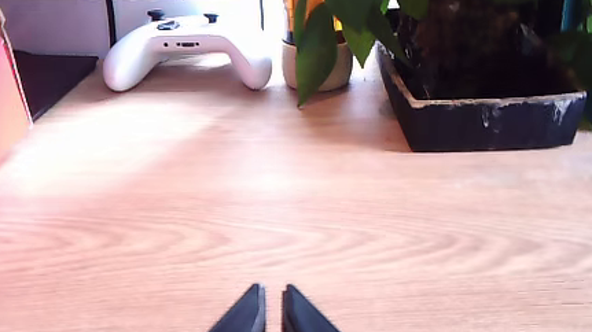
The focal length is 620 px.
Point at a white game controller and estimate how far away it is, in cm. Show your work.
Position in the image: (158, 41)
Opposite edges: (108, 51), (264, 50)
Size in pixels = √((264 - 108)² + (51 - 50)²) = 156 px
True size ≈ 14.6 cm
Distance from the camera = focal length × true size / size in pixels = 620 × 14.6 / 156 = 58.0 cm
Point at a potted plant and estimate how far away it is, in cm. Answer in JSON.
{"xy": [471, 78], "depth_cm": 49.3}
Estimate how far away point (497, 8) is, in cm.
46.4
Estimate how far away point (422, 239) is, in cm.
36.4
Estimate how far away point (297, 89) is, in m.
0.53
